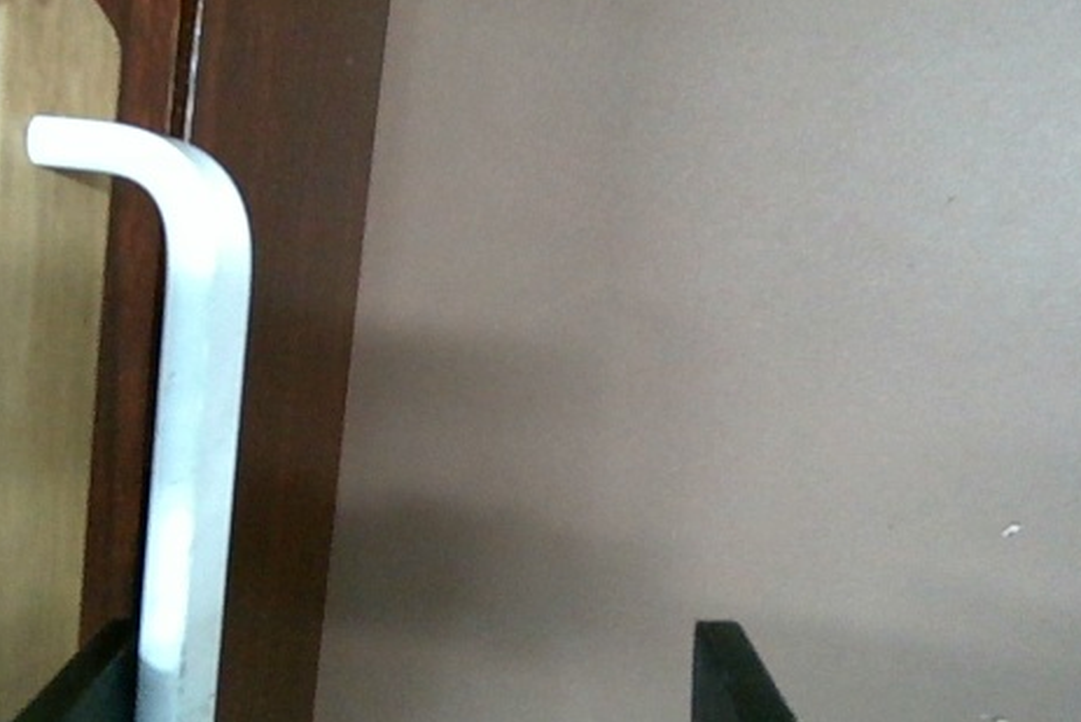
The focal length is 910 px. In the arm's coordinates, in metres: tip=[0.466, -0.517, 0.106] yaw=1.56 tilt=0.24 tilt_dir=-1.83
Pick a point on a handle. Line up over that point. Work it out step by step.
Handle: at (199, 454)
Going straight down, the gripper lands at: (540, 515)
Offset right in the image ~ -0.025 m
Offset up in the image ~ 0.044 m
Image right, in the arm's axes = (cos(yaw), sin(yaw)) = (cos(1.56), sin(1.56)) = (0.011, 1.000)
Image up, in the arm's axes = (-sin(yaw), cos(yaw)) = (-1.000, 0.011)
Move = offset right * image right + offset up * image up = -0.025 * (0.011, 1.000) + 0.044 * (-1.000, 0.011) = (-0.044, -0.025) m
New position = tip + move = (0.466, -0.517) + (-0.044, -0.025) = (0.422, -0.542) m
Distance to move = sqrt((-0.044)**2 + (-0.025)**2) = 0.051 m
Lined up to begin with (within 0.02 m)? 0.051 >= 0.02, so no
